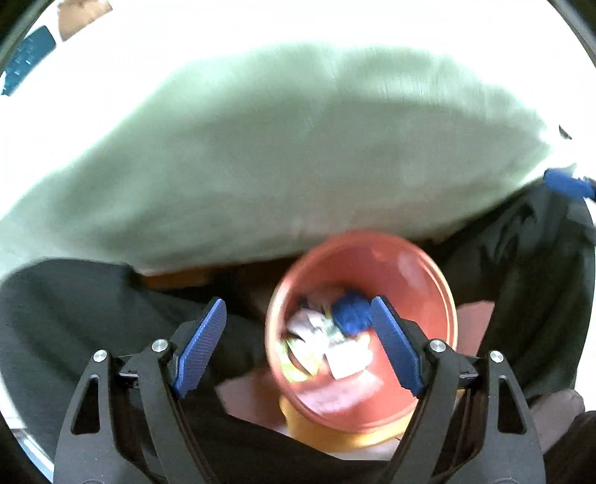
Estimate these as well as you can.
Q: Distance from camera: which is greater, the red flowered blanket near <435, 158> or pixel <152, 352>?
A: I don't see the red flowered blanket anywhere in the frame.
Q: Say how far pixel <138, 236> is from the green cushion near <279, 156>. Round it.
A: 4 inches
